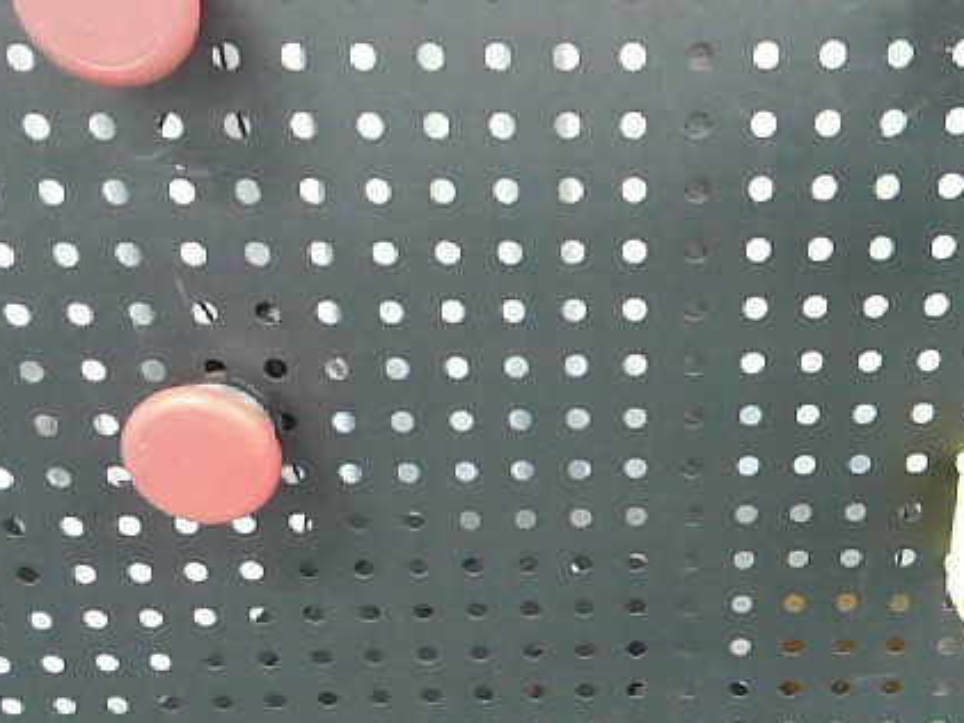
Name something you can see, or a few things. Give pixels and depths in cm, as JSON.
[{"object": "black perforated pegboard panel", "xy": [431, 483], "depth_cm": 31.5}]
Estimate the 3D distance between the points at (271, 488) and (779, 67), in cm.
16.4
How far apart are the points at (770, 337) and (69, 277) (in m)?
0.18
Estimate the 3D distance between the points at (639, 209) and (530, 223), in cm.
2.8
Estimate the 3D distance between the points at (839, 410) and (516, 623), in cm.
11.5
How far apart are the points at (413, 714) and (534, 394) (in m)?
0.12
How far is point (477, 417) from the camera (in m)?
0.31
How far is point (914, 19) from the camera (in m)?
0.27
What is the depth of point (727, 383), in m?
0.30
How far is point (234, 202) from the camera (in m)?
0.28
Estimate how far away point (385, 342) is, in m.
0.29
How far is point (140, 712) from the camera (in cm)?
34.8
